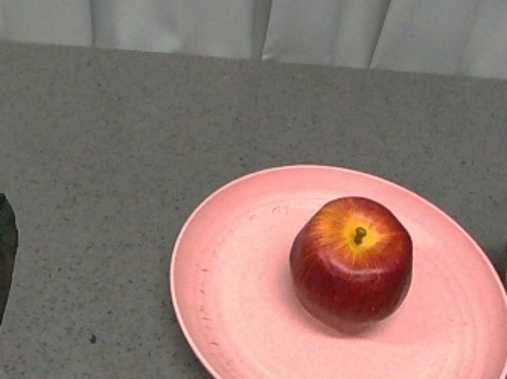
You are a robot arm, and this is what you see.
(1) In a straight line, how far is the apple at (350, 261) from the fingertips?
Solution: roughly 29.0 cm
